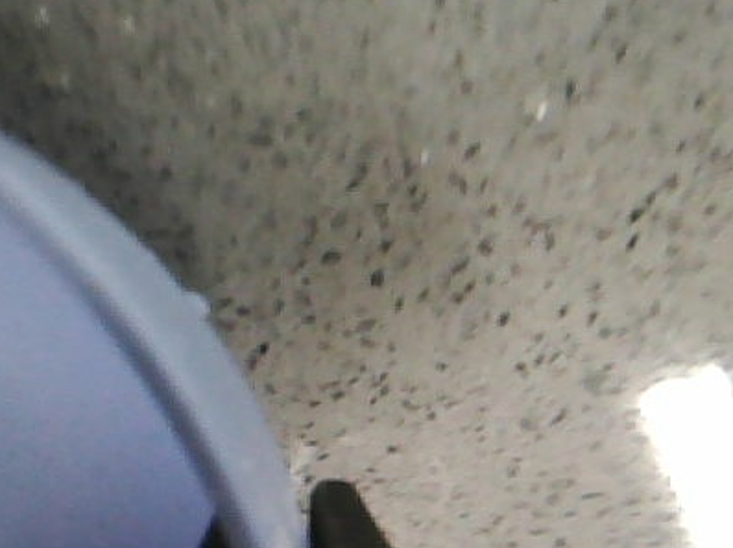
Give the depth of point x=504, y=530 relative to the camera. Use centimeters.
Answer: 16.4 centimeters.
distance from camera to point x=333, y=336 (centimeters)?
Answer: 15.8 centimeters.
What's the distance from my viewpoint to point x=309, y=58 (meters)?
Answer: 0.152 meters.
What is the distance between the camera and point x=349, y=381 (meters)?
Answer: 0.159 meters.
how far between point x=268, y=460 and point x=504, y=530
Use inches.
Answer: 2.9 inches.
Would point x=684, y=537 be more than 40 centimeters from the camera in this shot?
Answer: No.
